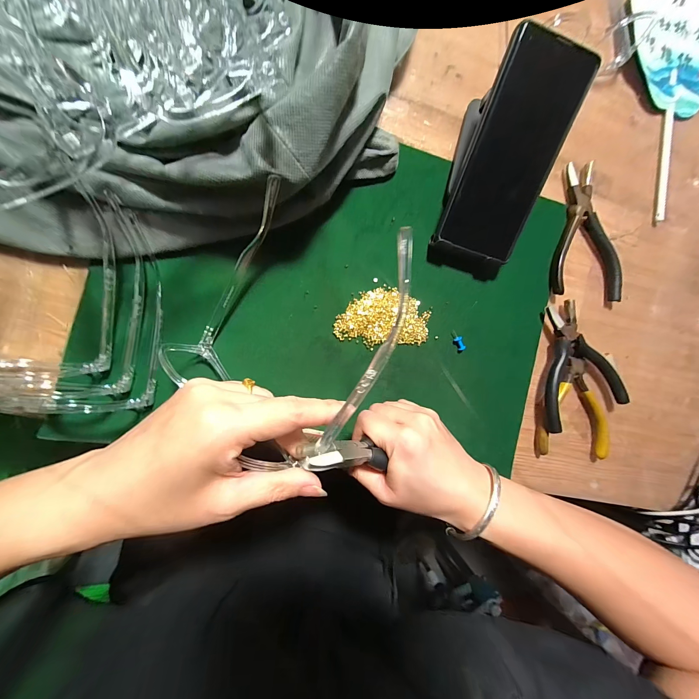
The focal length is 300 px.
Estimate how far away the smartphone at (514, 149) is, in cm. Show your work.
Edges: (558, 33), (449, 265)
Physical size across the line of sight ≈ 21.9 cm
Size in the image = √((558 − 449)² + (265 − 33)²) = 256 px
Depth = focal length × physical size / size in the image = 300 × 21.9 / 256 = 25.7 cm
